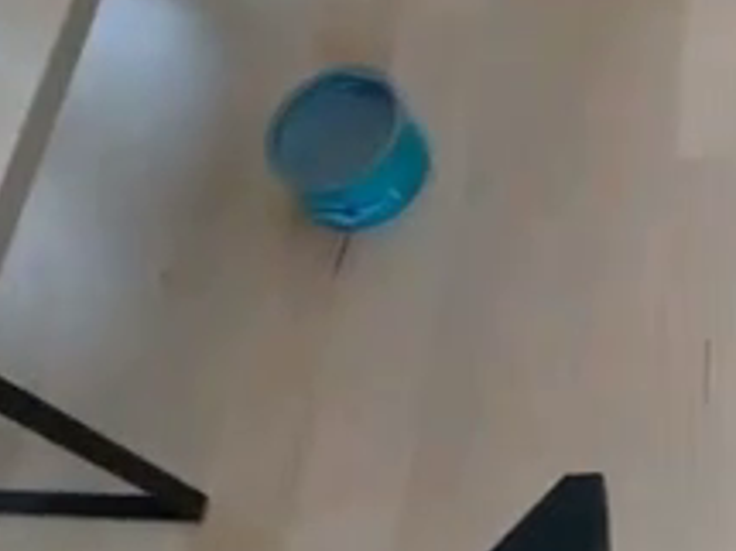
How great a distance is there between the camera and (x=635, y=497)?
39.1 centimetres

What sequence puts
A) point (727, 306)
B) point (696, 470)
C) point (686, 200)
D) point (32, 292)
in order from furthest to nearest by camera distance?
1. point (32, 292)
2. point (686, 200)
3. point (727, 306)
4. point (696, 470)

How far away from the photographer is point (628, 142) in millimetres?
468

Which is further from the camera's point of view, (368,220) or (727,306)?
(368,220)

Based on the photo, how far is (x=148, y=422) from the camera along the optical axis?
1.648 ft

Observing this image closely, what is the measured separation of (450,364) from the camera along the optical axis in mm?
453

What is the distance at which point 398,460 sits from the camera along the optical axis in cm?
44.1

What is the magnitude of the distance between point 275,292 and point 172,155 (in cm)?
10.9

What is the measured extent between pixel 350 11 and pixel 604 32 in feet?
0.45

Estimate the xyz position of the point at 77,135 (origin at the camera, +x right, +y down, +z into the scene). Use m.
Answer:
(-0.143, -0.071, 0.612)

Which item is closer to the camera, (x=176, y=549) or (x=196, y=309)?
(x=176, y=549)

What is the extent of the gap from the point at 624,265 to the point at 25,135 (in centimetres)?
22.2

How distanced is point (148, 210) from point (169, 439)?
125mm

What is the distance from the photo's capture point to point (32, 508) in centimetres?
50.5

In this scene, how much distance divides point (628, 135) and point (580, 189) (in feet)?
0.11

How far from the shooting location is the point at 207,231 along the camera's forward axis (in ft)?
1.78

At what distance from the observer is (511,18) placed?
530mm

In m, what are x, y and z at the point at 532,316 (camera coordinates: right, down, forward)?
(0.068, 0.017, 0.447)

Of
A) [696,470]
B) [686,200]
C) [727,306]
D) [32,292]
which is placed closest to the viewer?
[696,470]

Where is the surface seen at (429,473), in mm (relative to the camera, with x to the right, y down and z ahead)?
(25, 77, 432)

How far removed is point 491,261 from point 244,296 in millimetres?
116

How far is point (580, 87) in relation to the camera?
1.619ft

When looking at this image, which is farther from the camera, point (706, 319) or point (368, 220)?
point (368, 220)
